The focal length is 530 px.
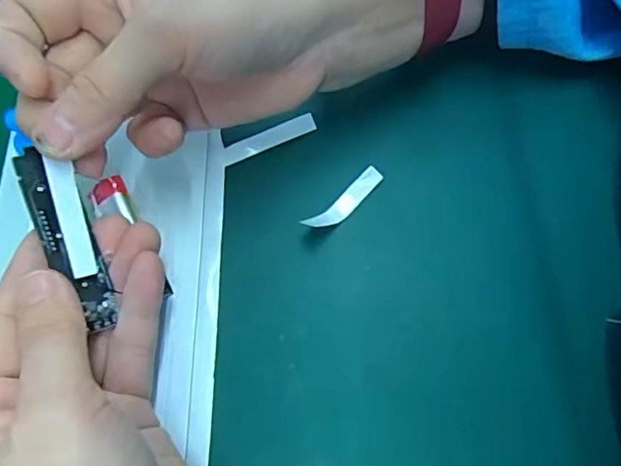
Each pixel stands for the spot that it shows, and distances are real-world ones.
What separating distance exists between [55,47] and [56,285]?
0.090 m

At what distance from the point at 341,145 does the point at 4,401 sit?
167mm

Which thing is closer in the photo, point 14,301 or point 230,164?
point 14,301

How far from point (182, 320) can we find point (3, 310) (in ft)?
0.209

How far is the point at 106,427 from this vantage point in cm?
14.1

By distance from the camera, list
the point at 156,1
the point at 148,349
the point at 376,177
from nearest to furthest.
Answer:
the point at 156,1 → the point at 148,349 → the point at 376,177

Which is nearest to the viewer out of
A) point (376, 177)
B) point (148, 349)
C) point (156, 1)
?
point (156, 1)

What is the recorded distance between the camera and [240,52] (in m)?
0.177

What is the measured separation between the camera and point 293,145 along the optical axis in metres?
0.247

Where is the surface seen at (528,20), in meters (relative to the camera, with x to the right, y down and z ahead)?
(0.098, -0.095, 0.233)

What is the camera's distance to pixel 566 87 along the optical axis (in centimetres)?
26.3

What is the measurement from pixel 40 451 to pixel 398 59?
19.0 centimetres

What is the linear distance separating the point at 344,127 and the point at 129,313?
131mm

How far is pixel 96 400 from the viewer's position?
0.478 ft

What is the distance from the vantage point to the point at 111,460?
13.6cm

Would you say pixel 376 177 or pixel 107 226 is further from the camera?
pixel 376 177

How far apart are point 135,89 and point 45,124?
0.030m

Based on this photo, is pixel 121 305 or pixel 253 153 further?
pixel 253 153

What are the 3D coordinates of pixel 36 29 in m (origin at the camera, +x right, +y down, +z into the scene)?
(-0.096, -0.071, 0.187)

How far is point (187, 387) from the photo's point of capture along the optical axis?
7.95 inches

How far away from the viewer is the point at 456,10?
226mm

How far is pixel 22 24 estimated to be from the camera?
0.606 feet

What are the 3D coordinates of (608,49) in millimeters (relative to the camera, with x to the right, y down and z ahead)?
(145, -89, 252)
